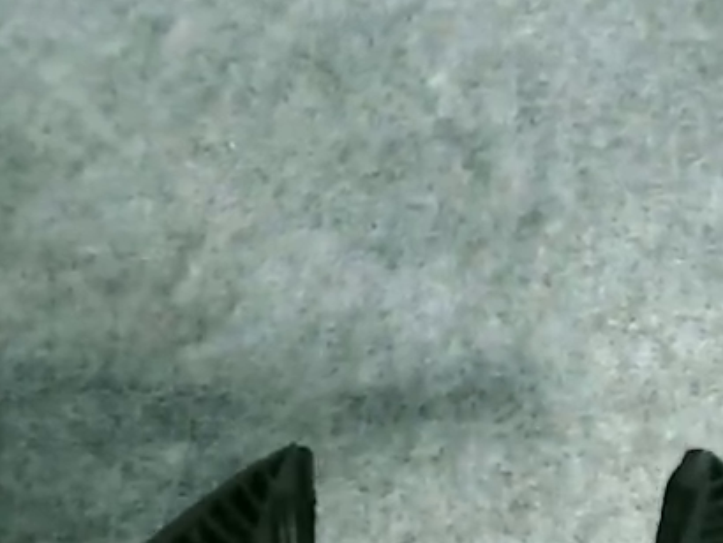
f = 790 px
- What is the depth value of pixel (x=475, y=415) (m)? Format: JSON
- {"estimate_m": 0.147}
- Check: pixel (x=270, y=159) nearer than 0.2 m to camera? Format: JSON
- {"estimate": true}
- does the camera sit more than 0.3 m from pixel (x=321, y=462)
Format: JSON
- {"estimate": false}
